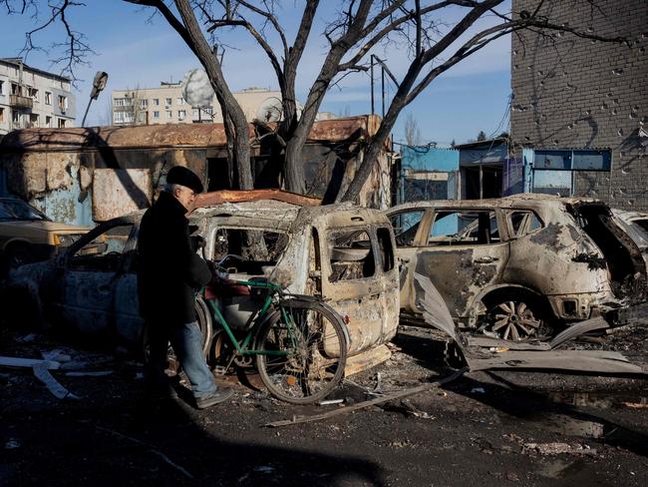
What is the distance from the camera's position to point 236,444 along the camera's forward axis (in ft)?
14.2

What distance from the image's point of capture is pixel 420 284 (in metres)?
6.75

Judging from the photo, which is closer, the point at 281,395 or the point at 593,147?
the point at 281,395

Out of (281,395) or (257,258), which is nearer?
(281,395)

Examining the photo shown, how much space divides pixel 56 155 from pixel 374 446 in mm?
11562

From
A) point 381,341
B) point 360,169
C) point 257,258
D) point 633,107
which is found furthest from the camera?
point 633,107

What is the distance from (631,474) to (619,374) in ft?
7.03

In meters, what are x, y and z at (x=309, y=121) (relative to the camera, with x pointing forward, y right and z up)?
(9.95, -0.23, 1.91)

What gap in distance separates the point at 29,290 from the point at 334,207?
368cm

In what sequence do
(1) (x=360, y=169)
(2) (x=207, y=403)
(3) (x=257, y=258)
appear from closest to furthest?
(2) (x=207, y=403)
(3) (x=257, y=258)
(1) (x=360, y=169)

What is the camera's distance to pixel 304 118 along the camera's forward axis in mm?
9914

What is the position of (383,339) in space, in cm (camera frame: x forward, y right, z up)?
(605, 56, -92)

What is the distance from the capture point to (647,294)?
7.49 meters

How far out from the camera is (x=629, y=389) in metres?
5.84

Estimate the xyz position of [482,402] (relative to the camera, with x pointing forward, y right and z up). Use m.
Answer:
(5.43, 1.35, -1.36)

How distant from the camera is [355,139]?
11977 mm

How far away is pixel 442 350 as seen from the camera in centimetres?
721

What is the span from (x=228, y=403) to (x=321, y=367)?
825 millimetres

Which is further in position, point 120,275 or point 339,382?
point 120,275

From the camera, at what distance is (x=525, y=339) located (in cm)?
709

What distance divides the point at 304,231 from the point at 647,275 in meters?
4.54

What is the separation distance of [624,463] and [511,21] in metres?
8.58

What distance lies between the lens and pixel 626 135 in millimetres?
13961
